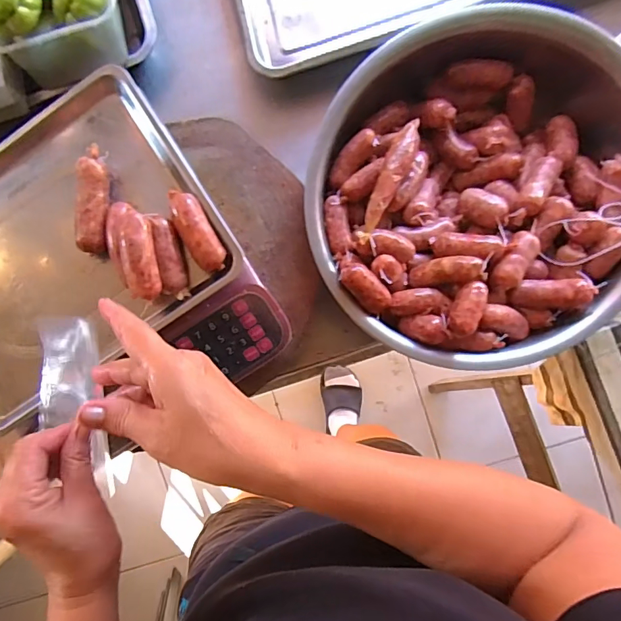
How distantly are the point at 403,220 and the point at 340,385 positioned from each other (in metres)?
0.75

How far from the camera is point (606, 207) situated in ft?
1.86

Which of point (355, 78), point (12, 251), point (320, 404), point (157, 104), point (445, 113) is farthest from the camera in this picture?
point (320, 404)

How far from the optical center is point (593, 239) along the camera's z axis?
553 mm

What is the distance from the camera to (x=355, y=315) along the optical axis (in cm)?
52.9

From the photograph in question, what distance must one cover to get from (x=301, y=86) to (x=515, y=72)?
0.26 meters

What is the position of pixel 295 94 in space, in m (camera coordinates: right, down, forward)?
(-0.027, -0.291, 0.676)

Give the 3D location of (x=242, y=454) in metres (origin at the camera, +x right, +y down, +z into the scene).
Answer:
(-0.040, 0.084, 0.247)

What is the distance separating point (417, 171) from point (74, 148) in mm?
376

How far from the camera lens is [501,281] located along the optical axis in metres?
0.54

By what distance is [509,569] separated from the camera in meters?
0.28

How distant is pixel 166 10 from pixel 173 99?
0.365ft

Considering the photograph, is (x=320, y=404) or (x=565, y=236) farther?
(x=320, y=404)

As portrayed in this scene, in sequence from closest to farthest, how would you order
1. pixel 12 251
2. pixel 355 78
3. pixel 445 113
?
pixel 12 251 → pixel 355 78 → pixel 445 113

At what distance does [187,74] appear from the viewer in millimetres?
664

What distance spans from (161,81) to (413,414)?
1.00 meters

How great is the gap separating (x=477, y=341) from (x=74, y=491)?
44.1 centimetres

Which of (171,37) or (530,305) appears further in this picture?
(171,37)

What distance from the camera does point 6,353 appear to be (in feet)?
1.40

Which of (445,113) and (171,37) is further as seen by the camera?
(171,37)

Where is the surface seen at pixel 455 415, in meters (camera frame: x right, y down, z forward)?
(0.373, 0.286, 1.211)

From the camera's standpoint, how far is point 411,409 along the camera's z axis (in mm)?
1275

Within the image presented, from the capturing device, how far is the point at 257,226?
0.56 meters
